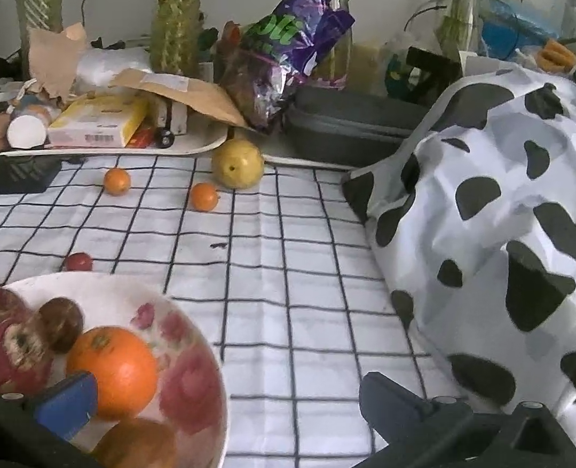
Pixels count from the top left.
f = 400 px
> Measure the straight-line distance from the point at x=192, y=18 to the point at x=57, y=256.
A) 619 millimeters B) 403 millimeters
B) 403 millimeters
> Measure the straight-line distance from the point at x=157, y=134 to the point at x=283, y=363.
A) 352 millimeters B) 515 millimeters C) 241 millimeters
A) 352 millimeters
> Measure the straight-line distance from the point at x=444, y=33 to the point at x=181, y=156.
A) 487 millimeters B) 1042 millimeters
A) 487 millimeters
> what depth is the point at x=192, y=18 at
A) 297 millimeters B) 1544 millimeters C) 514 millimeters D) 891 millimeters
C) 514 millimeters
